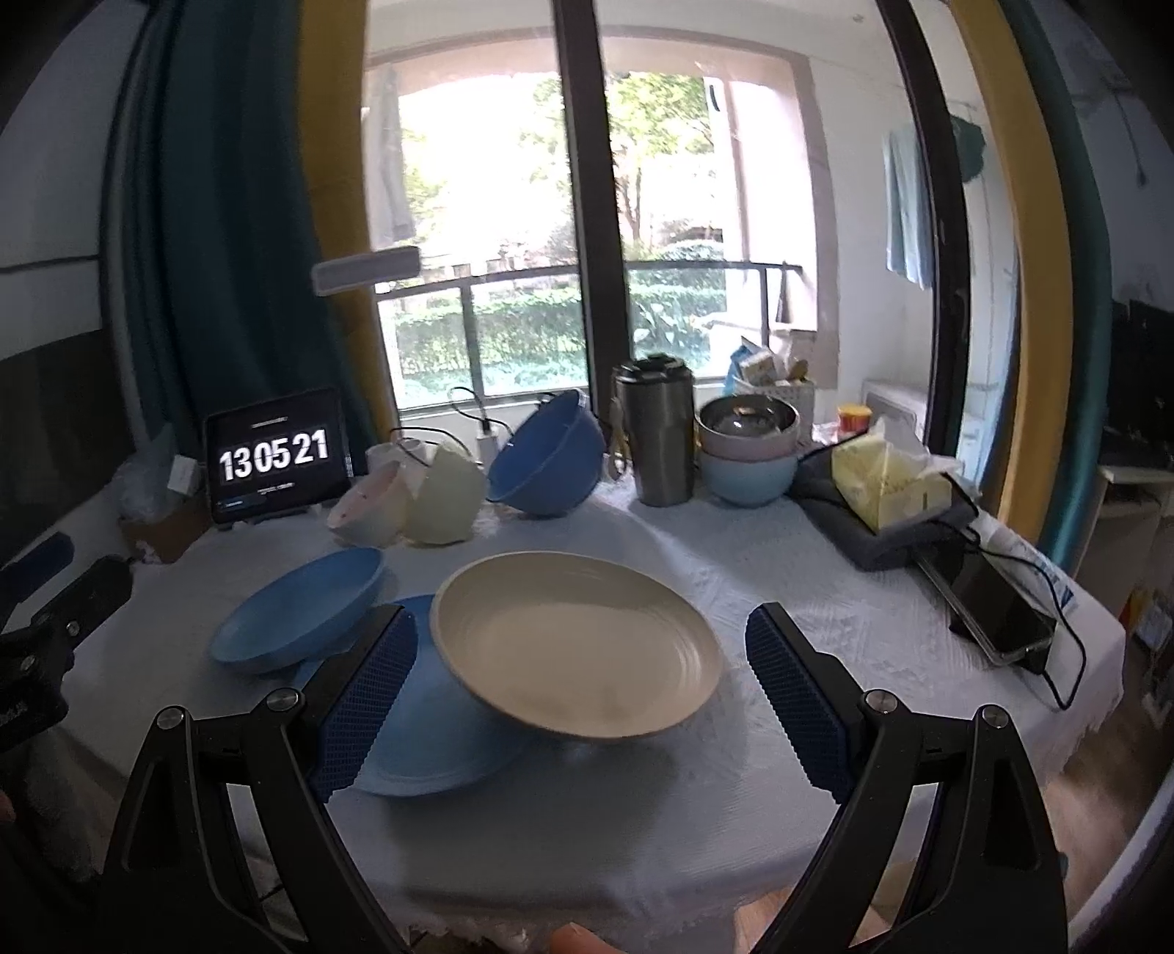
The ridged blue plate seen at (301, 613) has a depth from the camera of 364 millimeters.
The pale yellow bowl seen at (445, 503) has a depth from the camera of 450 millimeters.
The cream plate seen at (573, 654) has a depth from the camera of 292 millimeters.
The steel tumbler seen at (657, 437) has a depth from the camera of 499 millimeters.
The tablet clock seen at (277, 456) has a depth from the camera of 573 millimeters.
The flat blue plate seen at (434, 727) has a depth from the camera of 258 millimeters.
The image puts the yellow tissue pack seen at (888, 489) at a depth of 351 millimeters.
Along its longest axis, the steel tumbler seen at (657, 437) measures 177 millimeters.
